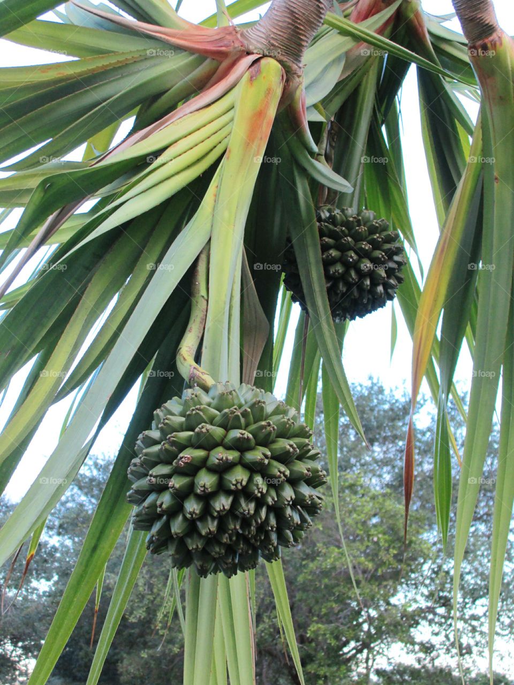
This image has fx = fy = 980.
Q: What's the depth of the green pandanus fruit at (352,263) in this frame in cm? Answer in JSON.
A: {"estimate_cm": 137.5}
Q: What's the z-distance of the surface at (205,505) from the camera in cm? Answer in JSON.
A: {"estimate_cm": 98.0}
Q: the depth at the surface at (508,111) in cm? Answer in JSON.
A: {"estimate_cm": 129.4}
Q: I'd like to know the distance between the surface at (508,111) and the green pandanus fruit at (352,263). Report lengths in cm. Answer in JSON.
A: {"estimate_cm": 28.8}
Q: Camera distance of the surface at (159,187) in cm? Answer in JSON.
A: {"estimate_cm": 113.7}
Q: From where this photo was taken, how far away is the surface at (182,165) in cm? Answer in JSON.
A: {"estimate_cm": 116.0}
